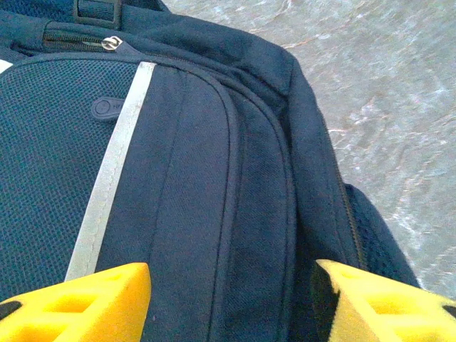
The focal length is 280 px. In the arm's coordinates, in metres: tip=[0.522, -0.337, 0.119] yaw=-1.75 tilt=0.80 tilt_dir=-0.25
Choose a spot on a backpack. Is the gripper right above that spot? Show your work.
Backpack: pixel (212, 184)
Going straight down, the gripper lands at: (225, 274)
Gap right in the image ~ -0.006 m
Gap up in the image ~ 0.038 m
Image right, in the arm's axes = (cos(yaw), sin(yaw)) = (cos(-1.75), sin(-1.75)) = (-0.178, -0.984)
Image up, in the arm's axes = (-sin(yaw), cos(yaw)) = (0.984, -0.178)
Move = gap right * image right + gap up * image up = -0.006 * (-0.178, -0.984) + 0.038 * (0.984, -0.178) = (0.038, -0.001) m
Goal = tip + move = (0.522, -0.337) + (0.038, -0.001) = (0.560, -0.338) m
Length of the move = sqrt(0.038**2 + (-0.001)**2) = 0.038 m
Lined up (within 0.02 m)? 0.038 >= 0.02, so no
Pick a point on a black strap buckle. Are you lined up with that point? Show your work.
Black strap buckle: pixel (89, 12)
Going straight down, the gripper lands at: (225, 274)
Gap right in the image ~ -0.092 m
Gap up in the image ~ 0.172 m
Image right, in the arm's axes = (cos(yaw), sin(yaw)) = (cos(-1.75), sin(-1.75)) = (-0.178, -0.984)
Image up, in the arm's axes = (-sin(yaw), cos(yaw)) = (0.984, -0.178)
Move = gap right * image right + gap up * image up = -0.092 * (-0.178, -0.984) + 0.172 * (0.984, -0.178) = (0.186, 0.060) m
Goal = tip + move = (0.522, -0.337) + (0.186, 0.060) = (0.708, -0.277) m
Length of the move = sqrt(0.186**2 + 0.060**2) = 0.195 m
Lined up (within 0.02 m)? 0.195 >= 0.02, so no
